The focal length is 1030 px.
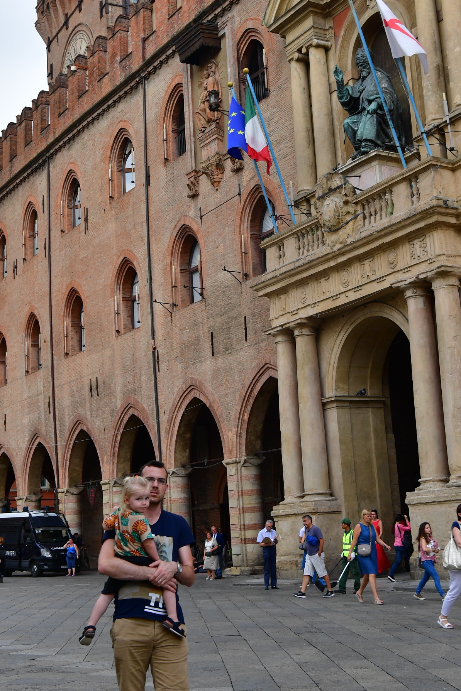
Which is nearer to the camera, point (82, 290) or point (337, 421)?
point (337, 421)

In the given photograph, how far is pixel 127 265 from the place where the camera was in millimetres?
29169

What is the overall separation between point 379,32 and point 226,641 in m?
13.5

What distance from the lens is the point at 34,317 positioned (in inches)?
1391

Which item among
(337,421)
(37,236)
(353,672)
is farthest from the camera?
(37,236)

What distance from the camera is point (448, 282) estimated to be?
1597cm

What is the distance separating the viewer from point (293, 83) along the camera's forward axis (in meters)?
21.2

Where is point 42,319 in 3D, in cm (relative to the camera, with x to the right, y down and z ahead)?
(-624, -88, 3438)

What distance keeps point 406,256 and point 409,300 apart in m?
0.74

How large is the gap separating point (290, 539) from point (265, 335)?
16.1ft

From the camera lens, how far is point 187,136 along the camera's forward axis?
84.7 feet

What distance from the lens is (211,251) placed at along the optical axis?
81.3 feet

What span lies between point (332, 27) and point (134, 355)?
11.1 metres

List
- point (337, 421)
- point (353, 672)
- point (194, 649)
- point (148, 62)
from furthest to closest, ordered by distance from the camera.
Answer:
point (148, 62) > point (337, 421) > point (194, 649) > point (353, 672)

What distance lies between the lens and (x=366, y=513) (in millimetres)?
14699

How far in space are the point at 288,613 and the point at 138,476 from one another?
904 cm

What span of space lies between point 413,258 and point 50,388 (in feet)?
62.7

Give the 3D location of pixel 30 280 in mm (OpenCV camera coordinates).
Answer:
(-6888, -2243, 35676)

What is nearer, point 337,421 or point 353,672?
point 353,672

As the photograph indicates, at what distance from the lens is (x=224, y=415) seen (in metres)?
23.9

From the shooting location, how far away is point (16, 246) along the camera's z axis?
3714 cm

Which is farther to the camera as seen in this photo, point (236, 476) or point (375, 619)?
point (236, 476)

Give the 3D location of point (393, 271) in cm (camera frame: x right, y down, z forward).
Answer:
(269, -122, 1690)
